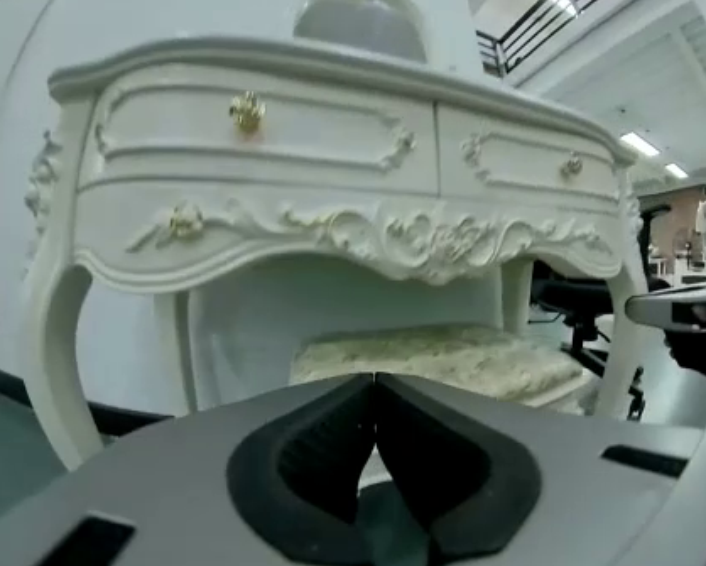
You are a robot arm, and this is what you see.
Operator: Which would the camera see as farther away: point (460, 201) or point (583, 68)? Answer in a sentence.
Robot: Point (583, 68) is further away.
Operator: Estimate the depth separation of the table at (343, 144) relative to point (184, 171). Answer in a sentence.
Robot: I'd say 1.5 inches.
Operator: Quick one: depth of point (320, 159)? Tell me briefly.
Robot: Somewhere near 9.0 inches.
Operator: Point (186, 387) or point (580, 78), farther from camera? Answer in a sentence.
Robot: Point (580, 78) is farther.
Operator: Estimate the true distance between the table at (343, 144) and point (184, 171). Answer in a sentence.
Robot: I get 6.0 inches.
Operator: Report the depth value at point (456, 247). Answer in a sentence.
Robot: Its depth is about 10.2 inches.
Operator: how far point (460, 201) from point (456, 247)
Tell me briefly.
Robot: Straight line: 2.2 inches.
